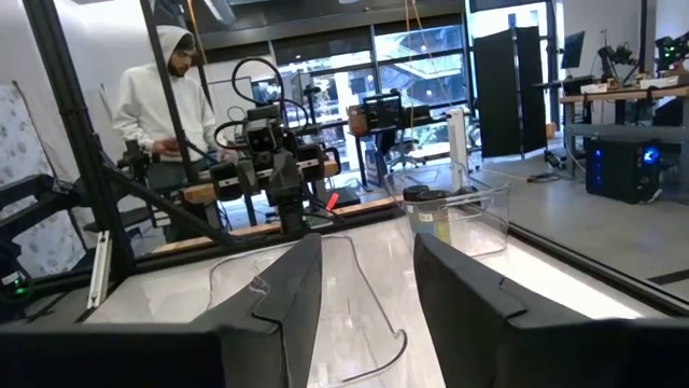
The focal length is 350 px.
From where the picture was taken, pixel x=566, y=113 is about 360 cm away.
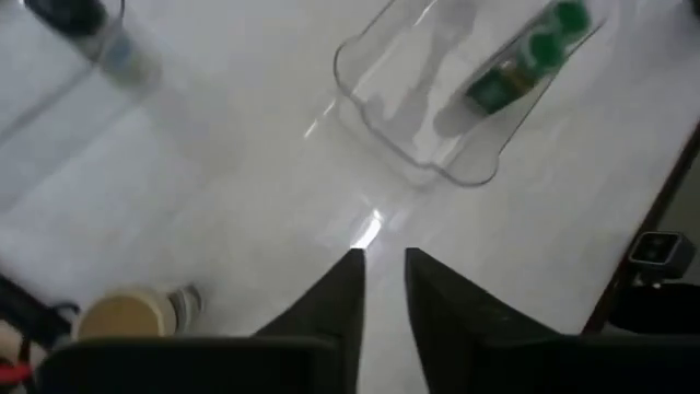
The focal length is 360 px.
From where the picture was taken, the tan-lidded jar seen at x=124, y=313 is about 24 cm away.
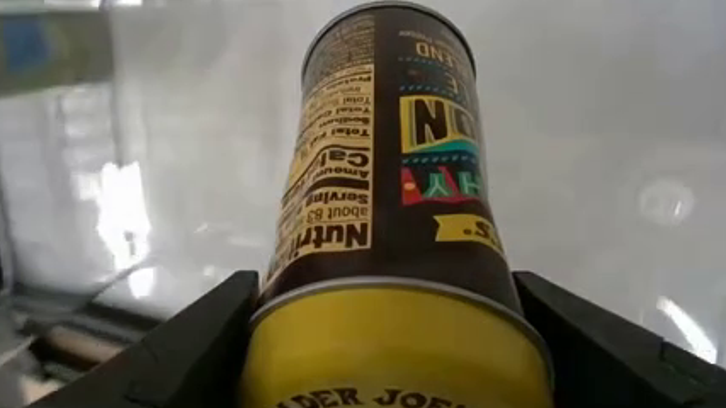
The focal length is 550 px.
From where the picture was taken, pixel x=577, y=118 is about 21 cm away.
